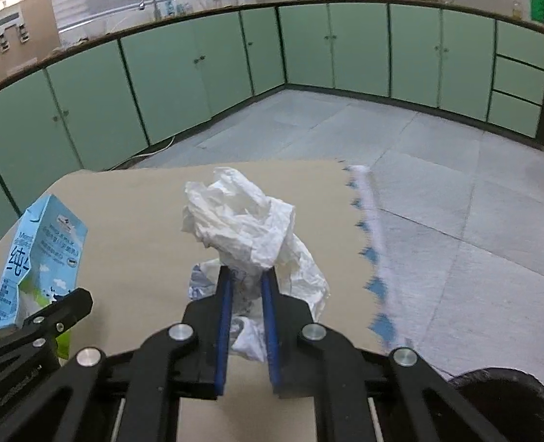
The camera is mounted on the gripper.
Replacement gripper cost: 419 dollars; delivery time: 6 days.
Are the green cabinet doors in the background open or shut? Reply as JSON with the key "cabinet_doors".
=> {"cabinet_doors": "shut"}
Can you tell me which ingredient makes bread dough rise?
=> Yeast
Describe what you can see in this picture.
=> A black gripper reaches toward a crumpled white plastic item on a tan surface, with a blue carton at the left and a row of pale green cabinets behind.
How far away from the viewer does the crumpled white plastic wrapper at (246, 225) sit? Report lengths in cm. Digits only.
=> 11.8
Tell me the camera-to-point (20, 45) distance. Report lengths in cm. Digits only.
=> 90.8
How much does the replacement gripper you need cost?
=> 419 dollars
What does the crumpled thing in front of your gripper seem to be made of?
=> It seems to be made of thin plastic.
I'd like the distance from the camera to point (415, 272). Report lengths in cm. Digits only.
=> 83.9
